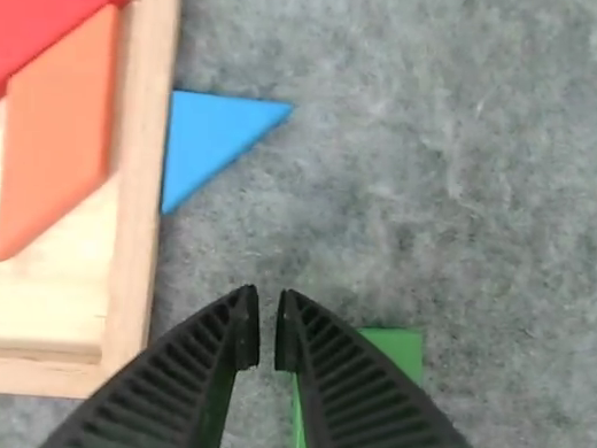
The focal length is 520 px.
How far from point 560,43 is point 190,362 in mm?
147

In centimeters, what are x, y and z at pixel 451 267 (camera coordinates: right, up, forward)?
(4.6, -1.3, 16.0)

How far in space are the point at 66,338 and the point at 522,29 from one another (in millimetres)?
163

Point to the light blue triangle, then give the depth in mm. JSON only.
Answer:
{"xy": [207, 141], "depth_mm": 146}

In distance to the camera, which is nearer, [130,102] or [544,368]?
[130,102]

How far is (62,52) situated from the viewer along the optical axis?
0.138 meters

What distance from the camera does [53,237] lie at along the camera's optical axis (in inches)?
5.59

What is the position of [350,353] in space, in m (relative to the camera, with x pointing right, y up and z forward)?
(0.011, -0.026, 0.107)

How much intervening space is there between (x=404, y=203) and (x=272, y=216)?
0.132 ft

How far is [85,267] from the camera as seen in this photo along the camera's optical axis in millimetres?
142

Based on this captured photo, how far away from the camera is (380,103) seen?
0.520ft

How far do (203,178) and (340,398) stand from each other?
7.6 cm

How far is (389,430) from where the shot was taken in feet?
0.282

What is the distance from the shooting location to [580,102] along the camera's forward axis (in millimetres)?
165

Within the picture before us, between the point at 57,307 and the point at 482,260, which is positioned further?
the point at 482,260

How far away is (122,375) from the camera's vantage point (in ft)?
0.308

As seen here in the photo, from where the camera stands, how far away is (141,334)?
142 mm

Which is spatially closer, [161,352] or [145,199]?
[161,352]
